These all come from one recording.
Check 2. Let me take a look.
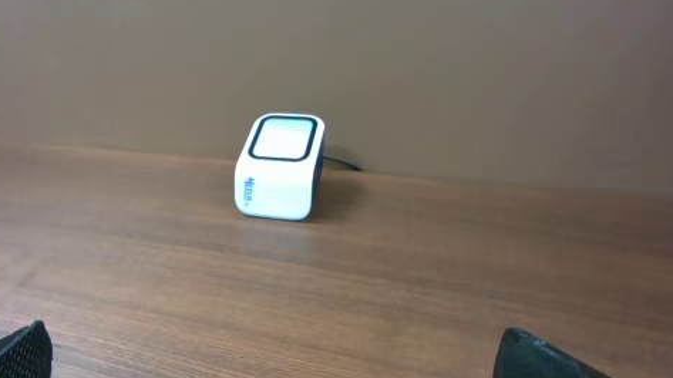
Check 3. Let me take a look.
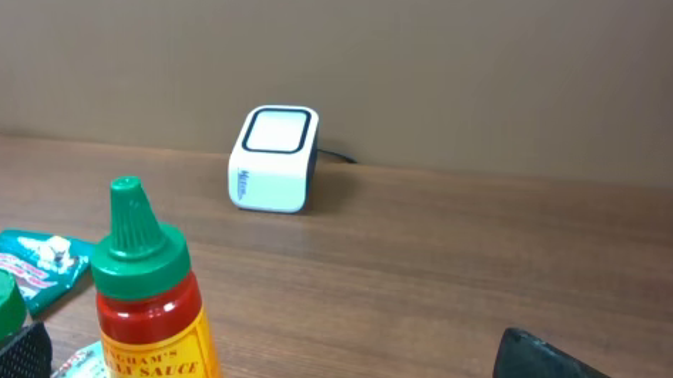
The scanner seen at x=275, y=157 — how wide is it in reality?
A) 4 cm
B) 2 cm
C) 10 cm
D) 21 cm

C)

